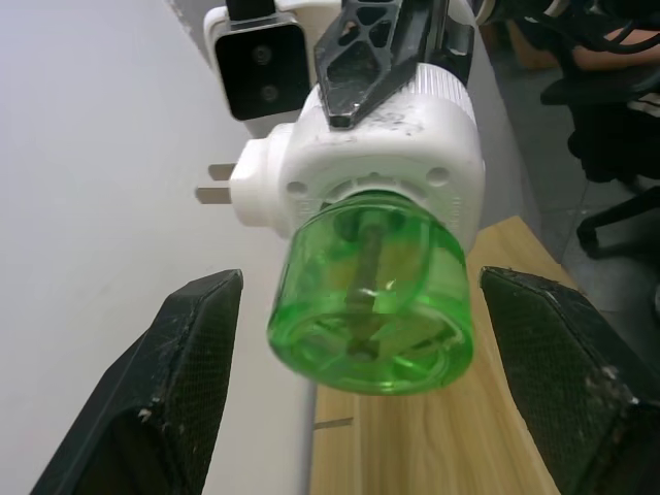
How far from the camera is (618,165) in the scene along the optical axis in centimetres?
91.0

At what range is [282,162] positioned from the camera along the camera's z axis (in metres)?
0.106

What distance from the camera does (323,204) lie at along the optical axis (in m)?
0.105

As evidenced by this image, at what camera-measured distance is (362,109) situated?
0.311 ft

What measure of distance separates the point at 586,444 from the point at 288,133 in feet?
0.314

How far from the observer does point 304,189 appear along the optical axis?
10.4 centimetres

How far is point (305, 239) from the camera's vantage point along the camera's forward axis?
0.304 ft

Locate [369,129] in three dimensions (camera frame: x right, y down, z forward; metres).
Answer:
(0.009, -0.027, 0.094)

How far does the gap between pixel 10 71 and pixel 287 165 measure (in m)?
0.372

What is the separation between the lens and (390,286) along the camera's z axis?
78 mm

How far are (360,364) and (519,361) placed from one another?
0.034 meters

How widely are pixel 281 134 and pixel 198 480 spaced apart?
0.085 meters

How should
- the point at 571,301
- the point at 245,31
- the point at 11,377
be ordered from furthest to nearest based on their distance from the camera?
1. the point at 11,377
2. the point at 245,31
3. the point at 571,301

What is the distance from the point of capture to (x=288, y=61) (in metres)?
0.184

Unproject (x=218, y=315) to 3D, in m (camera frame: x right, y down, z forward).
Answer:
(-0.023, 0.014, 0.082)

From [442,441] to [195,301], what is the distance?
35.6cm

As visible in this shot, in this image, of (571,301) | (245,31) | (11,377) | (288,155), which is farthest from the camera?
(11,377)

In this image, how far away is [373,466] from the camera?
1.263 ft

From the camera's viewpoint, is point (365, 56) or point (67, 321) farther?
point (67, 321)

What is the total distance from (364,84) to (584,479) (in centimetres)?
9.0

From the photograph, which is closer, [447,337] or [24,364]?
[447,337]

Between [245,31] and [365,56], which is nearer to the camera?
[365,56]

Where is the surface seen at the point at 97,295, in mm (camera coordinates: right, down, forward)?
(-182, 39, 313)
